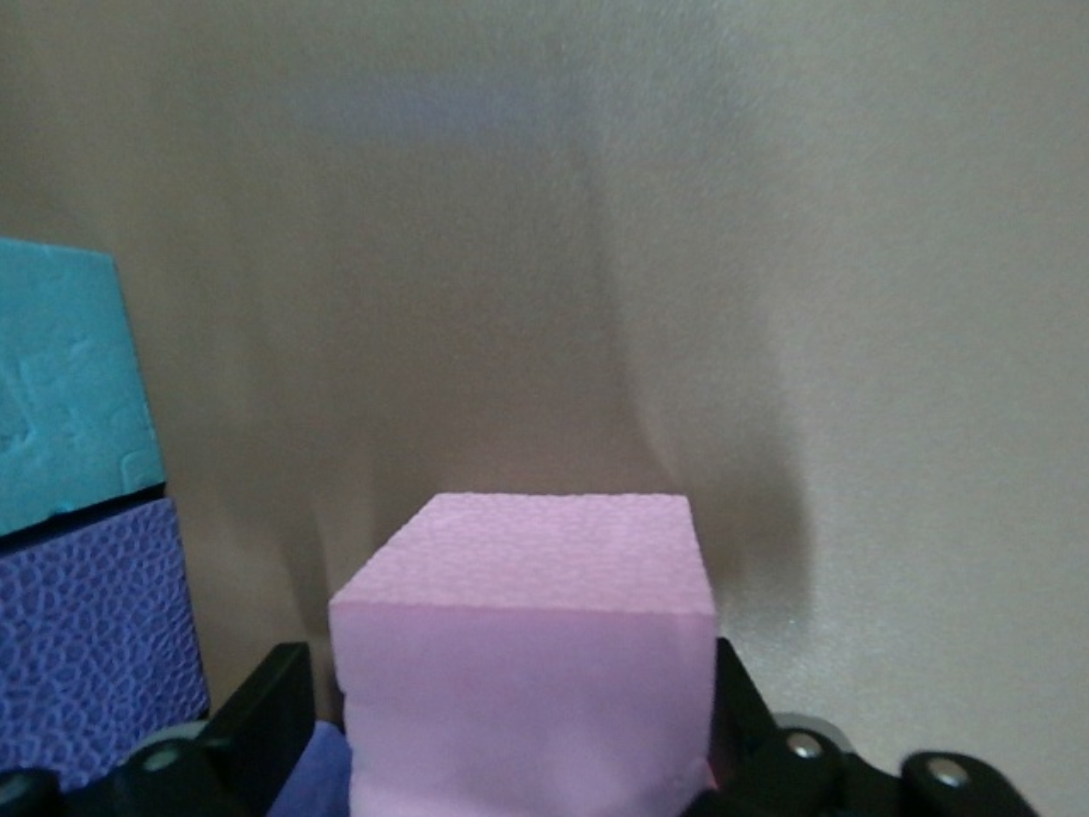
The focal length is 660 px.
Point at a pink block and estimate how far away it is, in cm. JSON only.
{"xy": [523, 642], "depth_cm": 10.2}
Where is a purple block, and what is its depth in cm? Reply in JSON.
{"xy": [99, 659], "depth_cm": 14.5}
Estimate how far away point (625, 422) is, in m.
0.153
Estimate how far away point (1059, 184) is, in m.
0.136
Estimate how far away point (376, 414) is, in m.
0.161
